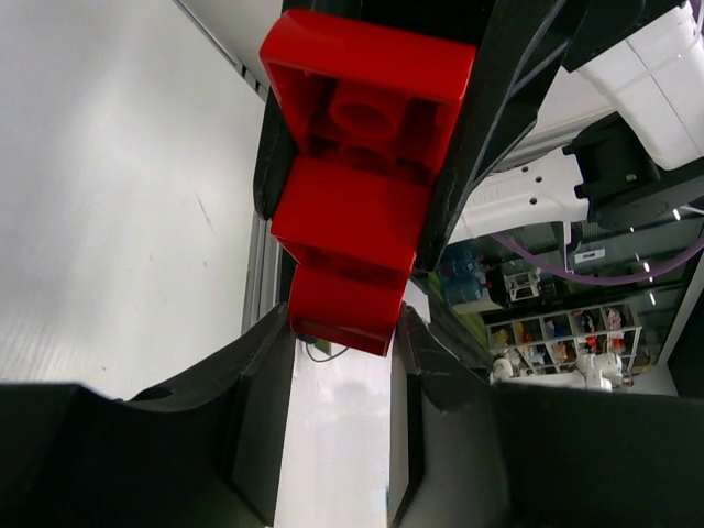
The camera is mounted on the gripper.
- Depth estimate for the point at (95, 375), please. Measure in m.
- 0.299 m
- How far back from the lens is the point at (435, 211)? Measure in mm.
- 88 mm
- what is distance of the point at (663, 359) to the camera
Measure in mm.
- 4237 mm
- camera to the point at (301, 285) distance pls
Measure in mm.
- 120 mm
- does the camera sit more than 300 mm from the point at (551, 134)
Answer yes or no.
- yes
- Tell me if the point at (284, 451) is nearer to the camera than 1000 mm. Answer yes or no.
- yes
